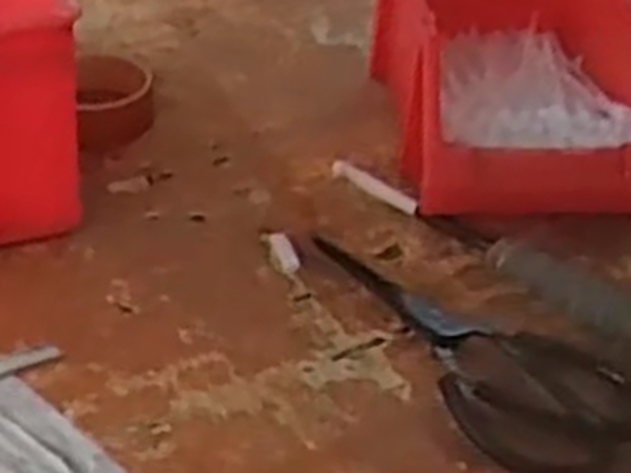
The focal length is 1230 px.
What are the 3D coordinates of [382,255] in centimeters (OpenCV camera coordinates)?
(4.1, 1.2, 76.0)

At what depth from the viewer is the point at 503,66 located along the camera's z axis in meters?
0.886

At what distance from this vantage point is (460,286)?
0.739 m

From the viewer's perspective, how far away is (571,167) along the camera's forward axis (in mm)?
768

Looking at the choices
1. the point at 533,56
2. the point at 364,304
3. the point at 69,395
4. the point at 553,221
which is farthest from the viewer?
the point at 533,56

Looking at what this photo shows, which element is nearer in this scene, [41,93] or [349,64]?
[41,93]

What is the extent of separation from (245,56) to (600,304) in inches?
15.25

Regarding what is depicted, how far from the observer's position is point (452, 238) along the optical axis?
778 mm

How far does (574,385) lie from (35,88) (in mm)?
336

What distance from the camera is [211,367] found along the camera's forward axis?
663mm

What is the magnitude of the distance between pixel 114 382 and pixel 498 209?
270 millimetres

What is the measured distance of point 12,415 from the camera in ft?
2.021

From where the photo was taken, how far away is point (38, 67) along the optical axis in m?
0.672

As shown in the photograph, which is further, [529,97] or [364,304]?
[529,97]

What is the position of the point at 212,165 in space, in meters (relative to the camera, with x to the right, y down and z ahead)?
(-0.070, -0.048, 0.838)

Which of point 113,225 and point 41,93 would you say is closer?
point 41,93

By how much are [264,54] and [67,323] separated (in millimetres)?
358

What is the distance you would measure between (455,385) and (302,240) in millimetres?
157

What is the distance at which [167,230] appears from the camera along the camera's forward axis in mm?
763

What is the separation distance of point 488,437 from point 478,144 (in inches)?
8.13

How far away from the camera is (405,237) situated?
2.556ft

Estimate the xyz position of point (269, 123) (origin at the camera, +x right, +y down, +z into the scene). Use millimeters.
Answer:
(-33, -81, 887)

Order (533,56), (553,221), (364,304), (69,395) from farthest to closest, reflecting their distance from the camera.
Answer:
(533,56)
(553,221)
(364,304)
(69,395)
